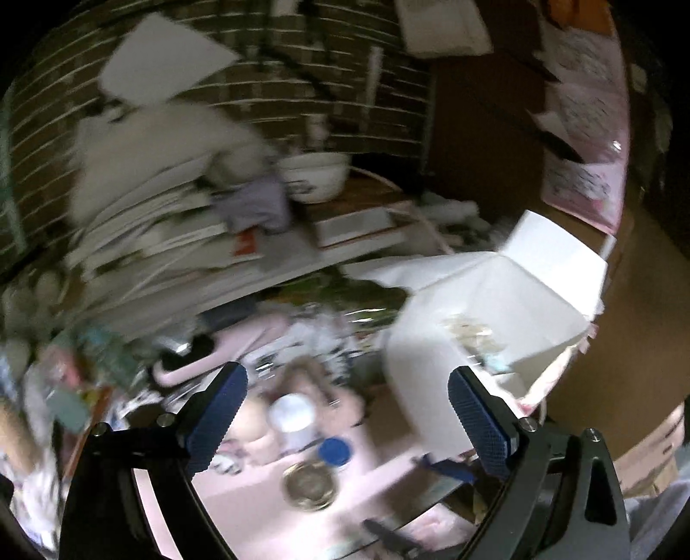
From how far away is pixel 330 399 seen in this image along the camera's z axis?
0.834 ft

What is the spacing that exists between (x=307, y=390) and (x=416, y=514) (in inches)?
6.90

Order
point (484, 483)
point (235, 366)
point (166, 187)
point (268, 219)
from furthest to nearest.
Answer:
1. point (268, 219)
2. point (166, 187)
3. point (484, 483)
4. point (235, 366)

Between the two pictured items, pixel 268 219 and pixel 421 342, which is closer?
pixel 421 342

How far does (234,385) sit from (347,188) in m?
0.390

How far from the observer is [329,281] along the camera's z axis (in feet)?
1.446

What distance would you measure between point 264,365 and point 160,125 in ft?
1.377

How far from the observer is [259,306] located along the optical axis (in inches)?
14.39

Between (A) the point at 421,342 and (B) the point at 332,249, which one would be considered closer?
(A) the point at 421,342

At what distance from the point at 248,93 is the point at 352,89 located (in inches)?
10.44

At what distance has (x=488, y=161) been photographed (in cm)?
52.5

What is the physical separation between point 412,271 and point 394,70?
0.664 m

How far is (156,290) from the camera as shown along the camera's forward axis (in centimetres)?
28.6

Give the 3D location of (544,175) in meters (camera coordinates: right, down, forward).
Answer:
(0.415, -0.248, 0.394)

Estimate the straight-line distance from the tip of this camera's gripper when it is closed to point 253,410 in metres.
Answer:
0.098

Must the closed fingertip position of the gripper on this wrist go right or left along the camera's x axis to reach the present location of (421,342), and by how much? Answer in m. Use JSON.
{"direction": "right", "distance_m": 0.064}

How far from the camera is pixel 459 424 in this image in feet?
0.538

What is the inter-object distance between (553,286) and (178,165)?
1.787ft

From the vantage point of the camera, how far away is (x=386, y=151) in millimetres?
687

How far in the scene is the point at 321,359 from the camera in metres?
0.335

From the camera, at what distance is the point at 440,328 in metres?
0.203

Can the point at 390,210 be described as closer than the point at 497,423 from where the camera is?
No

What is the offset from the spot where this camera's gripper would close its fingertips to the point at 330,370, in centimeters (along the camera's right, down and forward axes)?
(-1.8, 6.1, 19.3)

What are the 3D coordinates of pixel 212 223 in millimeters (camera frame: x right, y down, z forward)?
(-173, -92, 309)

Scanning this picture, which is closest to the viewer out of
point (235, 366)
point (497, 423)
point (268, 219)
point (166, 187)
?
point (497, 423)

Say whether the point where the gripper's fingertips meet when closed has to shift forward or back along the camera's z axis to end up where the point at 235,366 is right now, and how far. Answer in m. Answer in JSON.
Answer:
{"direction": "back", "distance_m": 0.028}

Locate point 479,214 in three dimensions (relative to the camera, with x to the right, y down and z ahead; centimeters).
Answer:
(35.1, -20.7, 60.3)
